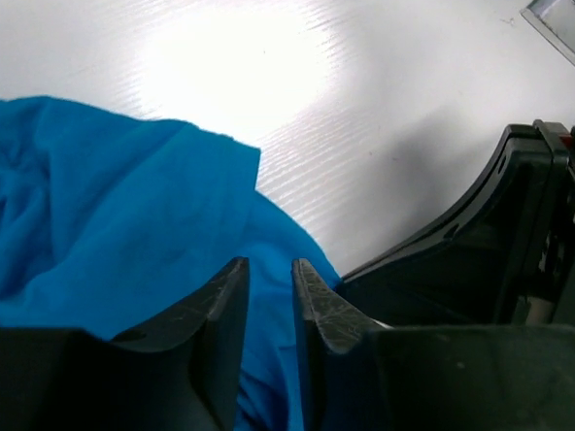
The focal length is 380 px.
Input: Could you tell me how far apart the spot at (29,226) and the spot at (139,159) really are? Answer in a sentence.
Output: The distance from the spot at (29,226) to the spot at (139,159) is 2.0 inches.
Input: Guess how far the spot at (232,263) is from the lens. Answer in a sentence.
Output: The distance from the camera to the spot at (232,263) comes out to 5.3 inches.
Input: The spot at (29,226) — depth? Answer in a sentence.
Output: Looking through the camera, the spot at (29,226) is about 5.8 inches away.
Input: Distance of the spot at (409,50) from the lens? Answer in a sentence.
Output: The spot at (409,50) lies at roughly 9.2 inches from the camera.
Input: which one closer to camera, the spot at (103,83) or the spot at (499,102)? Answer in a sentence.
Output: Weighing the spot at (103,83) against the spot at (499,102) for camera distance, the nearer is the spot at (103,83).
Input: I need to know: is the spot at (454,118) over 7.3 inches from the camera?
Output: Yes.
